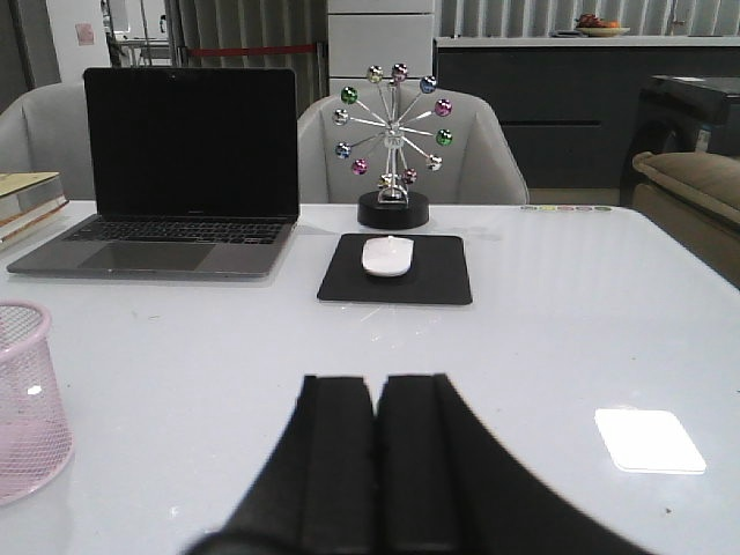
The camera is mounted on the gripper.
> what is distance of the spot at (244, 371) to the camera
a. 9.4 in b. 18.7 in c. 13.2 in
b.
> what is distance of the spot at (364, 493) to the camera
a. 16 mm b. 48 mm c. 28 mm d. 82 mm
d.
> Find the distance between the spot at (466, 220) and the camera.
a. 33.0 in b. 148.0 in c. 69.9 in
a.
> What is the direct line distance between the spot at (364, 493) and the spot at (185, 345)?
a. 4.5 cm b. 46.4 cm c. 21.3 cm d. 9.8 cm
b.
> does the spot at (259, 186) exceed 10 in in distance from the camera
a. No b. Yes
b.
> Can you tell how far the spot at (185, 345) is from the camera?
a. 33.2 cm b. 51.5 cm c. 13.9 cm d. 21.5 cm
b.
